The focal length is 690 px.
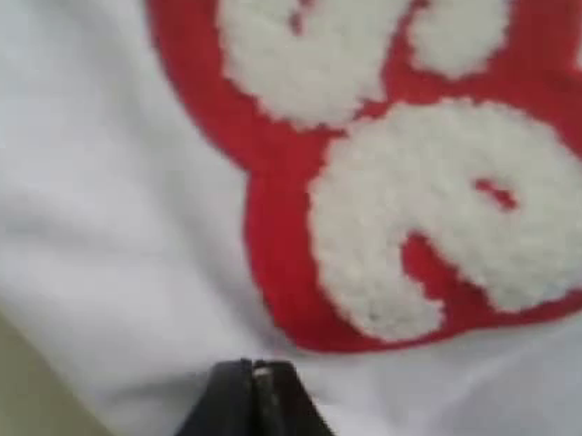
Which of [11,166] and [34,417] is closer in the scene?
[11,166]

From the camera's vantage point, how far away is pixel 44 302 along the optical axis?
12.4 cm

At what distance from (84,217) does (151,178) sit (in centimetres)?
1.4

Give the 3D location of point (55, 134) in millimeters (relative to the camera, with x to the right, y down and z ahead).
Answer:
(-42, -15, 122)

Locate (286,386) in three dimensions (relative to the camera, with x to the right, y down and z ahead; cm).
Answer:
(-0.1, 2.5, 10.3)

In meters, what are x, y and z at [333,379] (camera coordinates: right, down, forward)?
(0.009, 0.034, 0.145)

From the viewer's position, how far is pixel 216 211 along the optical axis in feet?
0.43

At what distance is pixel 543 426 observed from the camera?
15.7 centimetres

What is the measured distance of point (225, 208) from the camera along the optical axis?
13.2cm

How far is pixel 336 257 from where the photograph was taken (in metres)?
0.14

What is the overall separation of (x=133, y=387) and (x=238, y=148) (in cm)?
5.0

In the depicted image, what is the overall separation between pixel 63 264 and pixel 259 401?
49 mm

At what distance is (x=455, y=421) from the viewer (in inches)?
6.14

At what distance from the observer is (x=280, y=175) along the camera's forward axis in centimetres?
13.3

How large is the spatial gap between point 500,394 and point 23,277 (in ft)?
0.34

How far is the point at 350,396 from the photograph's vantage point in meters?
0.15

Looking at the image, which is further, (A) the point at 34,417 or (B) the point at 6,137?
(A) the point at 34,417

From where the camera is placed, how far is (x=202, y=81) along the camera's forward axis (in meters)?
0.13

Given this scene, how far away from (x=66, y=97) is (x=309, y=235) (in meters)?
0.05
